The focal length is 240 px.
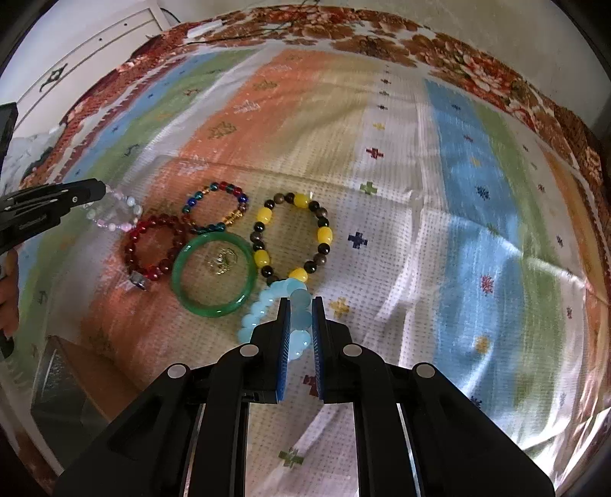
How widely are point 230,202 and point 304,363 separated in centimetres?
15.6

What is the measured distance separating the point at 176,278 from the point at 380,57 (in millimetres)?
606

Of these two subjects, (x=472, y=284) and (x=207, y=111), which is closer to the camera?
(x=472, y=284)

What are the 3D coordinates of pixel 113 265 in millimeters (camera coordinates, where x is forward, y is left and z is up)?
(181, 195, -15)

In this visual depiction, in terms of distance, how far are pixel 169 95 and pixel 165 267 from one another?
375 mm

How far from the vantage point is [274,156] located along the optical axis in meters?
0.235

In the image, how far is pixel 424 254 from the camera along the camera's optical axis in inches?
7.32

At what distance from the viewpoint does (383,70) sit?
0.356 m

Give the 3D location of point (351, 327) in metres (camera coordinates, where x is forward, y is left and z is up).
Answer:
(0.162, -0.034, -0.056)

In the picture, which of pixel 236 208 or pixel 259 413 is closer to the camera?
pixel 259 413

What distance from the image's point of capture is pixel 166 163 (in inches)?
9.41

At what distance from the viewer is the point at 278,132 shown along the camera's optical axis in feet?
0.836

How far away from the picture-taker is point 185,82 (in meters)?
0.348

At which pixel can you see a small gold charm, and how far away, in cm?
(222, 261), 18.8 cm

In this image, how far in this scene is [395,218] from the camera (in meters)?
0.200

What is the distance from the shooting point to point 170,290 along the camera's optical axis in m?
0.175

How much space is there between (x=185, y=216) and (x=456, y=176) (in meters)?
0.300

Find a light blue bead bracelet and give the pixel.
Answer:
[275, 306]

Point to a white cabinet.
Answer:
[88, 50]

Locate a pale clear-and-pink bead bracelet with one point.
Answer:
(115, 212)

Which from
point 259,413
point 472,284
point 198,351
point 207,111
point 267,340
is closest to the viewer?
point 267,340
